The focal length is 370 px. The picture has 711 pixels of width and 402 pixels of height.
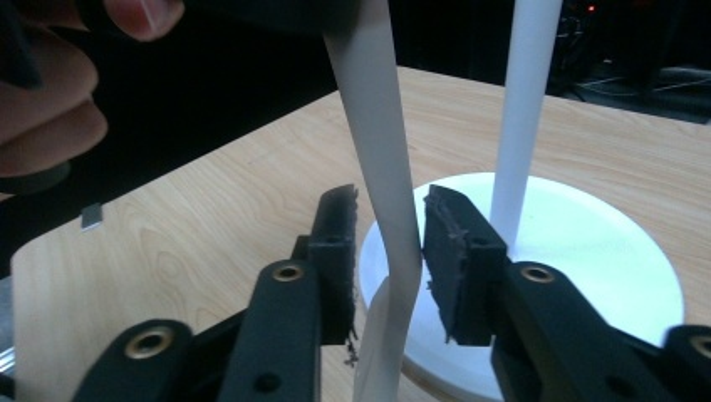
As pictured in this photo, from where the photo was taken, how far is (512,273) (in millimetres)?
70

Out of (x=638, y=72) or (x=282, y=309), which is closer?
(x=282, y=309)

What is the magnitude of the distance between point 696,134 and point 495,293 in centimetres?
42.7

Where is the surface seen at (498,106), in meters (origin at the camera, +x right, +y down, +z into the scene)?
(0.186, -0.122, 0.470)

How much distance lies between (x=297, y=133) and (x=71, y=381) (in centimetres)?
35.3

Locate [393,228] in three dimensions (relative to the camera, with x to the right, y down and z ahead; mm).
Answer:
(9, 7, 87)

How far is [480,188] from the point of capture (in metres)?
0.330

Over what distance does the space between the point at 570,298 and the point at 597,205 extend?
275 mm

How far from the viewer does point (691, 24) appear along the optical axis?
149.2cm

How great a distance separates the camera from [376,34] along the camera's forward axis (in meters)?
0.075

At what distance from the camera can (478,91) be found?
515mm

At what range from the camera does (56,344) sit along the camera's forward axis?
0.936ft

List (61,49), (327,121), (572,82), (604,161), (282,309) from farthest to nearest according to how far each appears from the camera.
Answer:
(572,82), (327,121), (604,161), (61,49), (282,309)

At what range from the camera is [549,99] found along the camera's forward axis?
462 mm

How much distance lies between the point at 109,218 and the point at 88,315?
14.6cm

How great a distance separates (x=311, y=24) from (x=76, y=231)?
0.463m

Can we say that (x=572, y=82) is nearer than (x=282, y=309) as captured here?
No

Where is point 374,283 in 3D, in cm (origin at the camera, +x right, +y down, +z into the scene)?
(1.4, 6.1, 26.5)

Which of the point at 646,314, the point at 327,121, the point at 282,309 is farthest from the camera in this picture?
the point at 327,121

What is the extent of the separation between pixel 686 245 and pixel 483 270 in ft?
0.930

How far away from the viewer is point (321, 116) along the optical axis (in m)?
0.537

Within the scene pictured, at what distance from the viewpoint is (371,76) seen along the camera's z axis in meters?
0.067

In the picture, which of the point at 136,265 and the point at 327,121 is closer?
the point at 136,265
